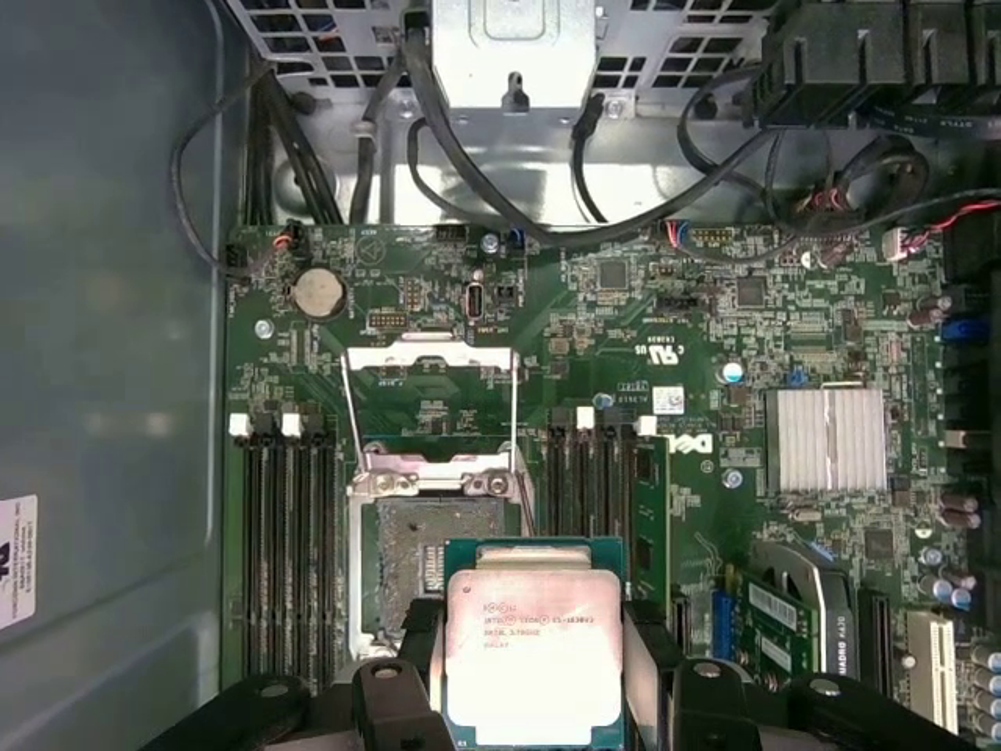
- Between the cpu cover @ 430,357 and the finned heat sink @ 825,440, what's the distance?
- ~16.3cm
